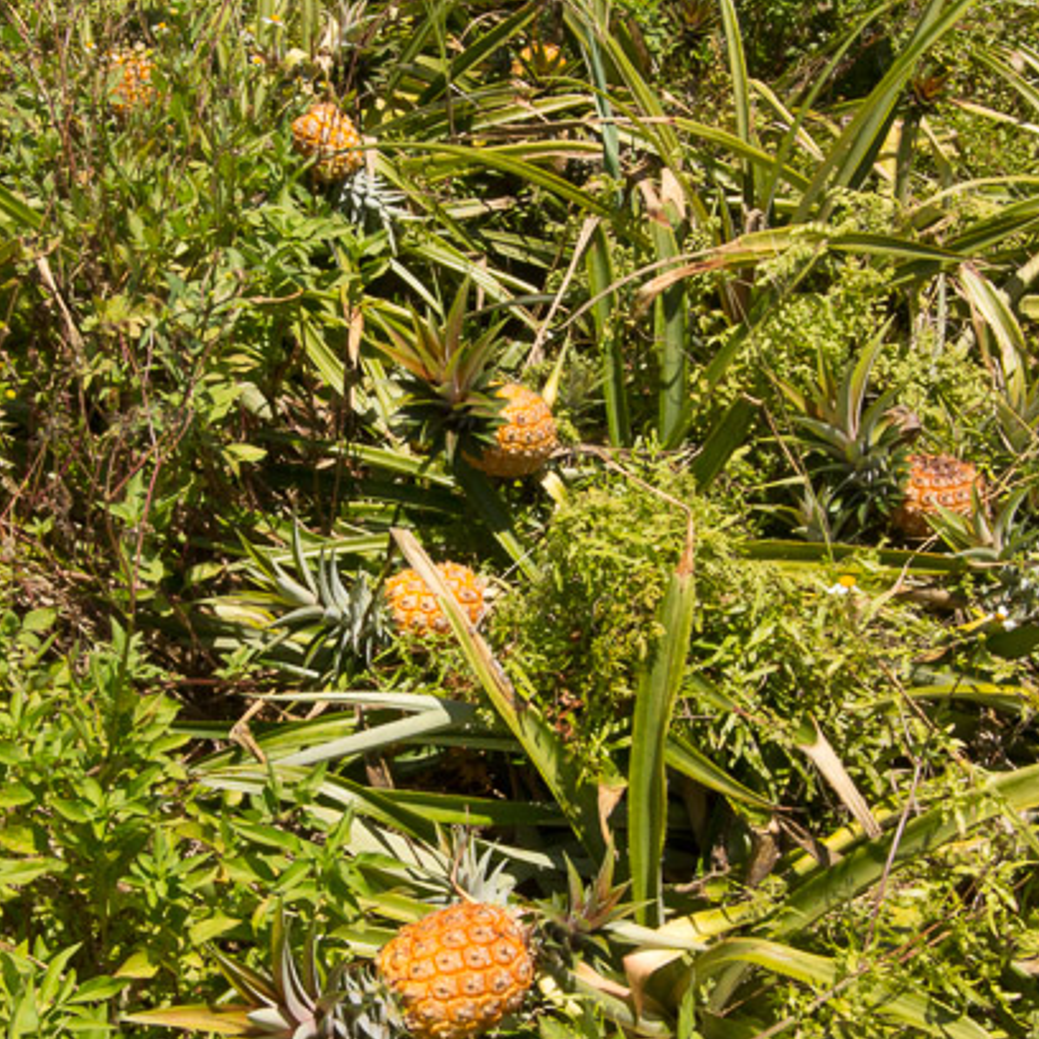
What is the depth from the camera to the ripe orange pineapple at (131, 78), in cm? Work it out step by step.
Edges: (130, 48), (130, 109)
True size parallel to the image plane ≈ 13.6 cm
Size in the image = 109 - 48 = 61 px
Focal length ≈ 1210 px
Distance from the camera = focal length * true size / size in the image = 1210 * 13.6 / 61 = 269.8 cm
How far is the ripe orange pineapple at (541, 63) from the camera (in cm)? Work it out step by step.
Edges: (511, 61), (565, 61)
True size parallel to the image plane ≈ 14.6 cm
Size in the image = 565 - 511 = 54 px
Distance from the camera = focal length * true size / size in the image = 1210 * 14.6 / 54 = 327.1 cm
